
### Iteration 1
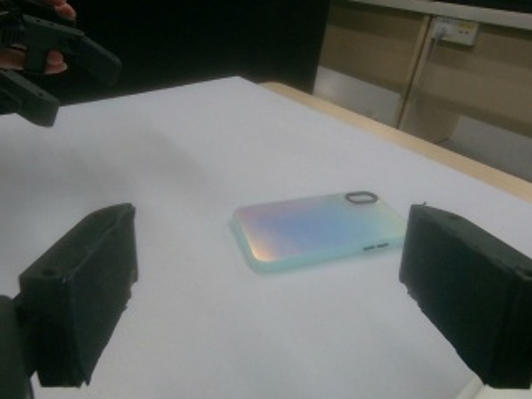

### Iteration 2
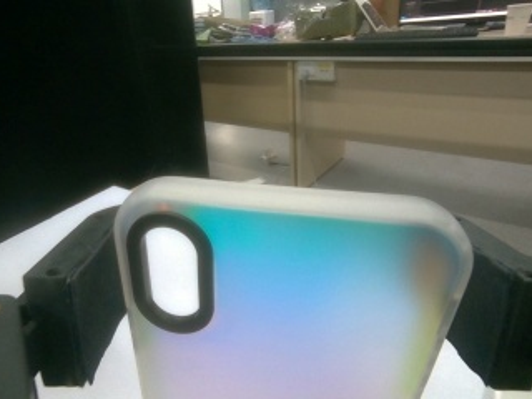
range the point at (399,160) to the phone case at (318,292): 92 inches.
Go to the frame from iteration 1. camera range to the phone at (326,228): 13 inches.
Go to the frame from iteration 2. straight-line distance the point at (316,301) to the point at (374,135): 65 inches.
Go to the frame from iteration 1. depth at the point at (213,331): 9 inches.
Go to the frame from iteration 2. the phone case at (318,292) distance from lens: 3 inches.
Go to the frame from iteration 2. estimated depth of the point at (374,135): 64 inches.
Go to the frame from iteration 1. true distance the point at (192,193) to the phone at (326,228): 5 inches.
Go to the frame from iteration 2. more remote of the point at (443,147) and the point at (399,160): The point at (399,160).
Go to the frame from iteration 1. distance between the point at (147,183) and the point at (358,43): 69 inches.
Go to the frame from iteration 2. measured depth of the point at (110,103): 55 inches.
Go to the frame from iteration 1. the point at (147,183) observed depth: 14 inches.
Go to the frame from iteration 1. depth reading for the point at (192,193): 14 inches.
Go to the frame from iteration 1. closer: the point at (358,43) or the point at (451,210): The point at (451,210).
